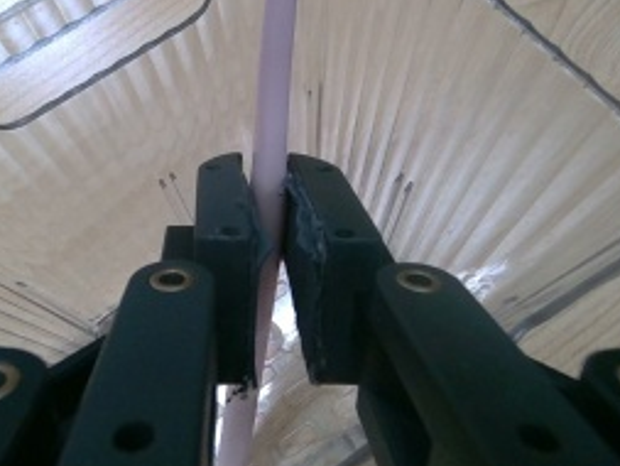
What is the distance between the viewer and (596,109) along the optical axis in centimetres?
21.2

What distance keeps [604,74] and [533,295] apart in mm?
97

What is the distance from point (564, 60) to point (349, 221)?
0.586ft

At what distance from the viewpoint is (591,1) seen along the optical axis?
23.4 centimetres

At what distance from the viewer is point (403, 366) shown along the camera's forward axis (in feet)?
0.225

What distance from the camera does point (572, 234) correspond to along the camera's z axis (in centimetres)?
19.2

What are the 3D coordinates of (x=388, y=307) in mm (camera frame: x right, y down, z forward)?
(10, 10, 73)

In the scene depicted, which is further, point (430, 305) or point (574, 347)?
point (574, 347)

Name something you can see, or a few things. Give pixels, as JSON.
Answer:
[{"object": "toothbrush handle", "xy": [278, 62]}]

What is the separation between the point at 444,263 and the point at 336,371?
109 millimetres

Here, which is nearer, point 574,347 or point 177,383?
point 177,383

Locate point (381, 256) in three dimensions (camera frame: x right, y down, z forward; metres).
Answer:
(0.010, 0.003, 0.084)

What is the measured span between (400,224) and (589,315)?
0.207 feet

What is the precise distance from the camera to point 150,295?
69mm

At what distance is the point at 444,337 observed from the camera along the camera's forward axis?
2.65 inches

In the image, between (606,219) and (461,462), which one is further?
(606,219)

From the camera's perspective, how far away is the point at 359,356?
8.7 centimetres

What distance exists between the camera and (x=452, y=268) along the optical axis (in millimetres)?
189
